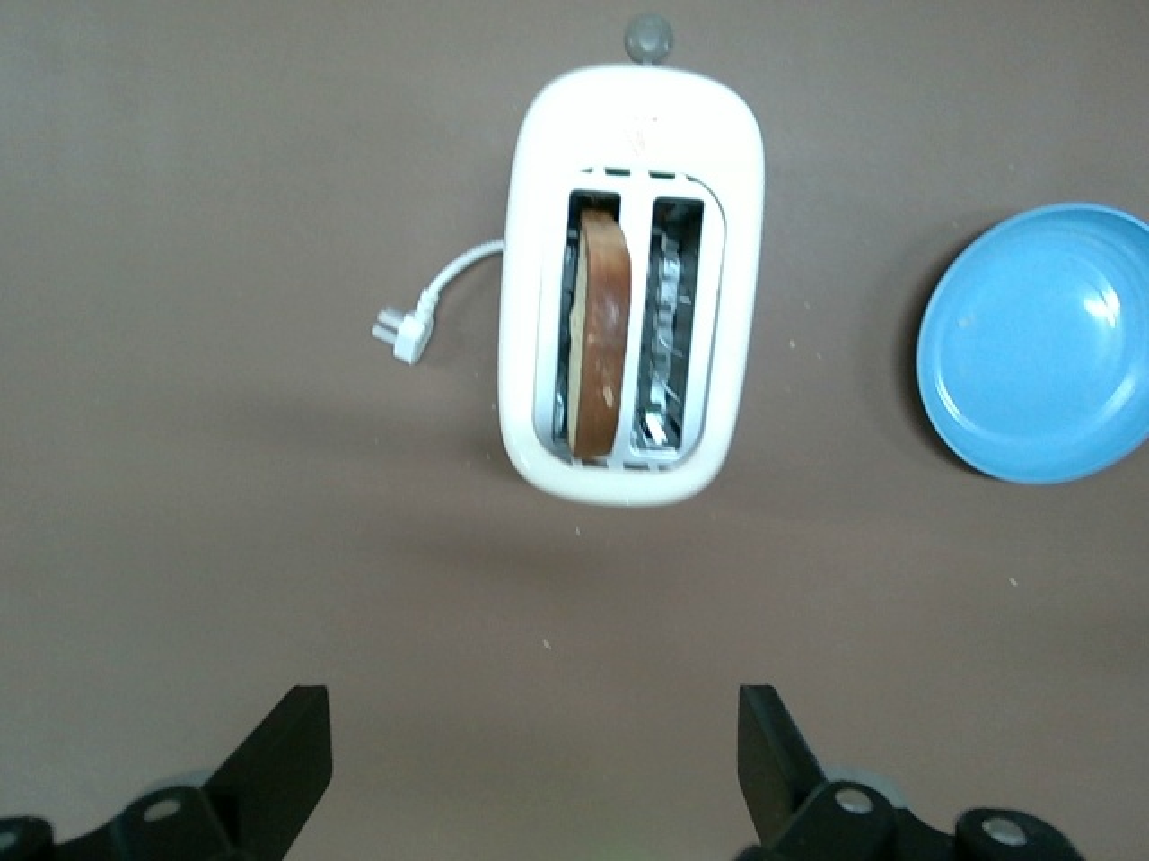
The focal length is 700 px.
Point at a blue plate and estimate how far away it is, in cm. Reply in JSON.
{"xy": [1043, 341], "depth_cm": 50.4}
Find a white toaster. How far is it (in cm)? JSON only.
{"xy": [539, 359], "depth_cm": 35.3}
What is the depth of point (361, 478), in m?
0.531
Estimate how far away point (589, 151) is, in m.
0.330
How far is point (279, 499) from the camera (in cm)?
53.5
